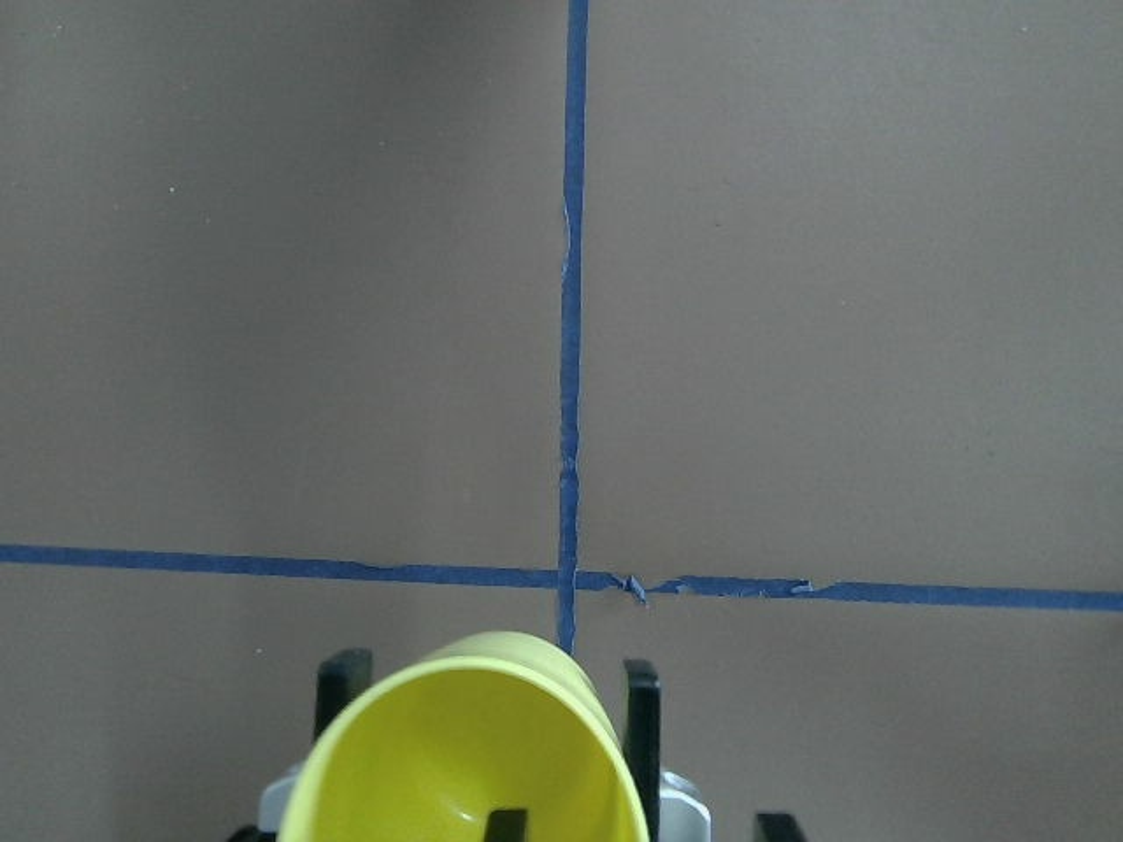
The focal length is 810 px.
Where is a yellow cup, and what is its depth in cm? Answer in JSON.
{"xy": [493, 723], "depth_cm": 21.0}
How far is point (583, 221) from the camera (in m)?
0.419
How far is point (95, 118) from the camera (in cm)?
43.4
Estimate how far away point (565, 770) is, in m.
0.199
